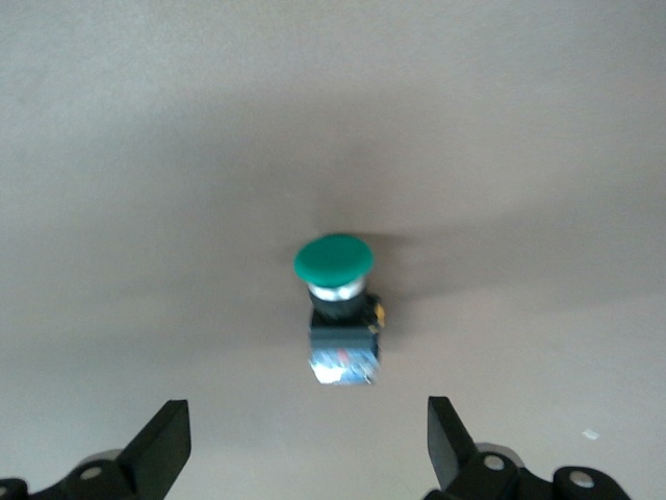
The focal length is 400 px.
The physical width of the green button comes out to 3.6 cm.
